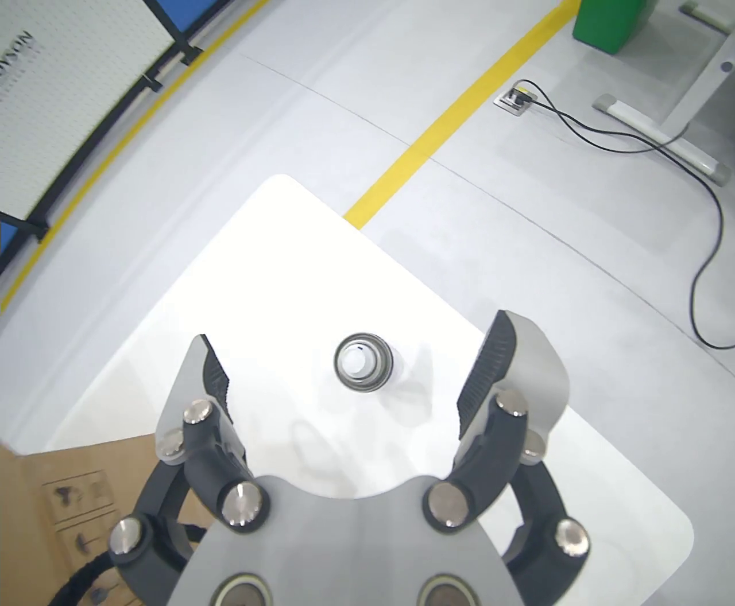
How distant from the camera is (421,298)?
11.20 inches

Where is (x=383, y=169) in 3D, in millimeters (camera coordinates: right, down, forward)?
(100, -536, 1066)

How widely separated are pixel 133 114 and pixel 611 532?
249.8 centimetres

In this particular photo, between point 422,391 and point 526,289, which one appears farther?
point 526,289

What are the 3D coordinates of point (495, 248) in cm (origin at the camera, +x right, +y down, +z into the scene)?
(45.4, -18.6, 89.0)

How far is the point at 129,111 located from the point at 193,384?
2386mm

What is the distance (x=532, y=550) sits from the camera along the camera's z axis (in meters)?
0.06

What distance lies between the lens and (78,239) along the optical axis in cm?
147.8

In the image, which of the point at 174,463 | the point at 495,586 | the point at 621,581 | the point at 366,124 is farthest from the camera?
the point at 366,124

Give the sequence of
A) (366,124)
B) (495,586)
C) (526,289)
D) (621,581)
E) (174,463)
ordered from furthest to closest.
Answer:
(366,124) > (526,289) > (621,581) > (174,463) > (495,586)

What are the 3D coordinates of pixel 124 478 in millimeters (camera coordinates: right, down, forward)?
(-223, 164, 256)

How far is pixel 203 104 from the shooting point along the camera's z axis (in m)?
1.42

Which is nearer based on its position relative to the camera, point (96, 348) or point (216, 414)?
point (216, 414)

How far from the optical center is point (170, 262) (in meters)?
1.26

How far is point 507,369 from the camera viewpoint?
78mm

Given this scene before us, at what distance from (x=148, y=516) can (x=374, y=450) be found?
0.24 m

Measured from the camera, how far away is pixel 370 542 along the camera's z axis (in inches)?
2.03

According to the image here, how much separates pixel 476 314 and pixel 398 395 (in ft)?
2.21

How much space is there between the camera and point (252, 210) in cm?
35.7

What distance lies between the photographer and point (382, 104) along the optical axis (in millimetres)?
1135

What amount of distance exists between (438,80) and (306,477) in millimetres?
1436

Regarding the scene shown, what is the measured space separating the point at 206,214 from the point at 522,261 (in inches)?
51.84

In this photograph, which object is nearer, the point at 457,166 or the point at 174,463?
the point at 174,463
